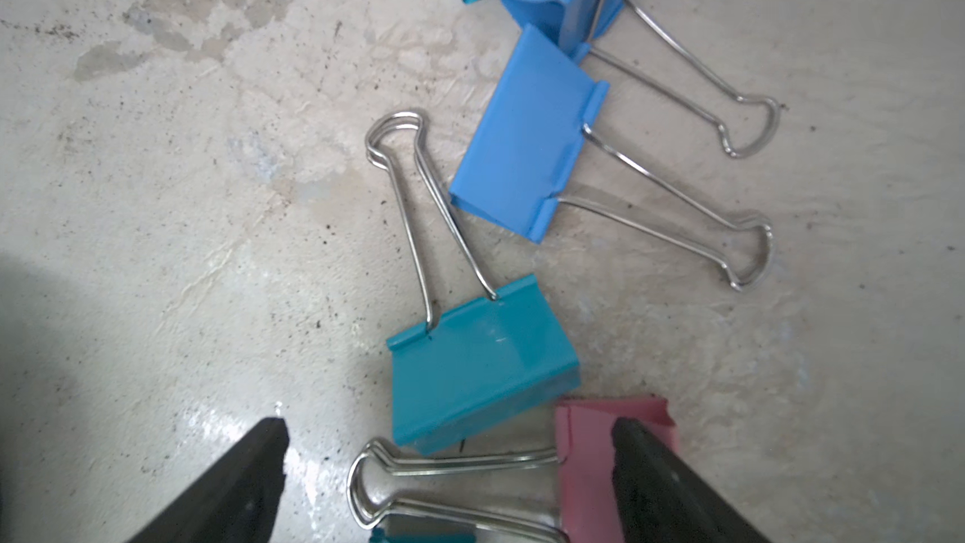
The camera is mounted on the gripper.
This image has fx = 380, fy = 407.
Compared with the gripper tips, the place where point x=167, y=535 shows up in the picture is lower.
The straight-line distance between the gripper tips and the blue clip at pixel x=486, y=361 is 2 cm.
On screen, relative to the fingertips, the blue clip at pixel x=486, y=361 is higher.
